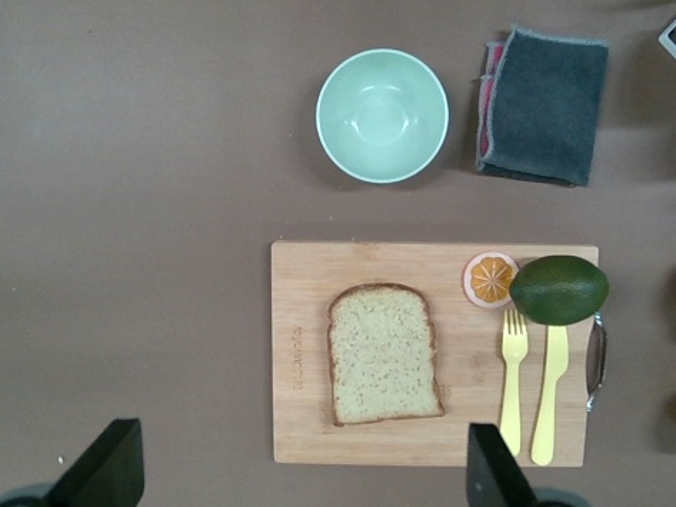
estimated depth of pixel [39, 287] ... 23 in
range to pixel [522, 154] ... 20 in
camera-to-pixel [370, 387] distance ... 23 in
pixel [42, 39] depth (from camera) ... 22 in
